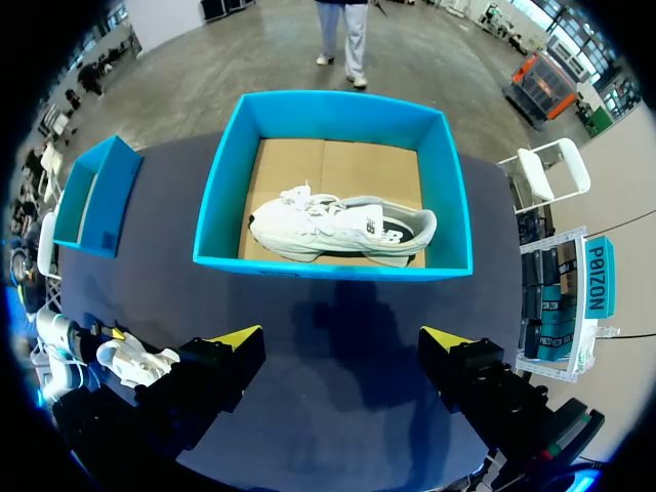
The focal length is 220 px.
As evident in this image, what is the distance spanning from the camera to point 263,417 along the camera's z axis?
0.314 metres

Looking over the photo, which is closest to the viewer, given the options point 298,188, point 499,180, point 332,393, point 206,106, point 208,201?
point 208,201

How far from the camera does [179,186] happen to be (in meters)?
0.381

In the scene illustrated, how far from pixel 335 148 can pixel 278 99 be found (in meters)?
0.163

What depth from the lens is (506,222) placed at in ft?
1.461

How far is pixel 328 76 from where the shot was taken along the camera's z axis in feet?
4.773

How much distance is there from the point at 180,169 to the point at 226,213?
0.265m

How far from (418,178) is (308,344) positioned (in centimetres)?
40.0

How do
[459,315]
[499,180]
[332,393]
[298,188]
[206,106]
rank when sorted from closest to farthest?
[298,188], [332,393], [459,315], [499,180], [206,106]

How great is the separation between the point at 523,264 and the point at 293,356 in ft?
4.812

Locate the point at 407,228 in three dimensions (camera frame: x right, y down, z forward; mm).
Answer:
(113, -41, 361)

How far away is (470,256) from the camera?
0.263 m

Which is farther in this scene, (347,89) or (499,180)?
(347,89)

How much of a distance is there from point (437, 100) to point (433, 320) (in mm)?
2066

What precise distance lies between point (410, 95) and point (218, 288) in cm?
204.5

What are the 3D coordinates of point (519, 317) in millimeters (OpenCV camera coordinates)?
(461, 170, 403)

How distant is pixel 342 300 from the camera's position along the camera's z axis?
373mm

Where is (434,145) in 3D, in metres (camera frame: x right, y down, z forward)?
(0.177, -0.207, 0.354)

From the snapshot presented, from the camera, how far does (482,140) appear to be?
4.904 feet

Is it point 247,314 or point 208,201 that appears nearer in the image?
point 208,201

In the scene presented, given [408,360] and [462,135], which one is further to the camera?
[462,135]

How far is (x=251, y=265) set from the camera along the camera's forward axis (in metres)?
0.232

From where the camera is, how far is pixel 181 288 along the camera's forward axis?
345 mm
